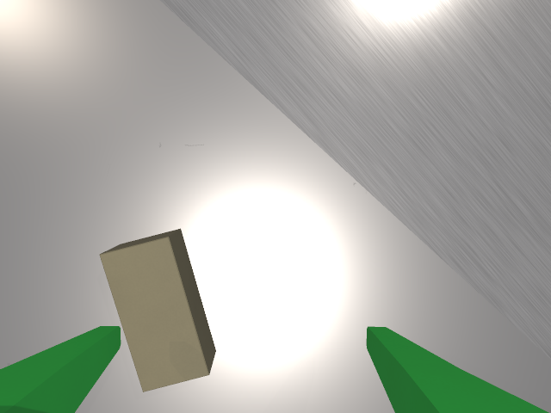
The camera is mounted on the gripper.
How far ahead of your fingertips is the block, counting only the way the gripper faces?
About 1.9 centimetres.
In the end effector frame, what up/down move lines me up with the block?
0.3 centimetres up.
How far are the gripper fingertips from the spot at pixel column 225, row 169?
About 7.8 centimetres.
What advance is still needed to bring the fingertips level with the spot at pixel column 260, row 95?
About 4.2 centimetres.
how much distance between gripper fingers and the spot at pixel column 38, row 109
About 14.2 centimetres.
How far must the arm move sideways so the gripper is aligned with the block?
3.8 centimetres left.
left/right + up/down from the gripper axis to the spot at pixel column 260, row 95
0.5 centimetres right; 10.0 centimetres up.
